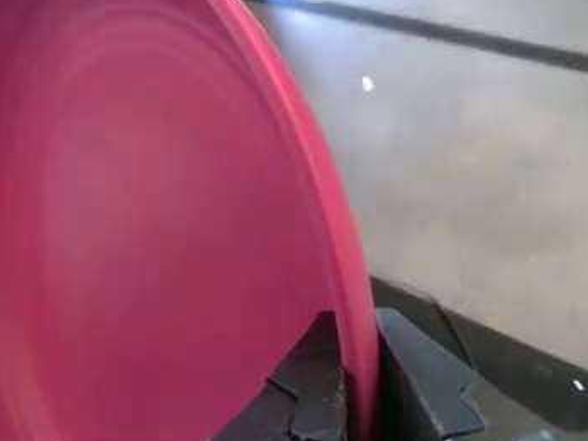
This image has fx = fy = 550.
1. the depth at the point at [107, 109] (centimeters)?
17 cm
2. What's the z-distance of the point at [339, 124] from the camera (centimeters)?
177 cm
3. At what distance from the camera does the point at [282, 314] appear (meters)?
0.13 m
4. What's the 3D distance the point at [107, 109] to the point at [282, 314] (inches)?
3 in
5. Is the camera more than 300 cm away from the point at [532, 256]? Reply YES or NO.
NO
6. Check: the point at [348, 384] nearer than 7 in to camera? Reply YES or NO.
YES
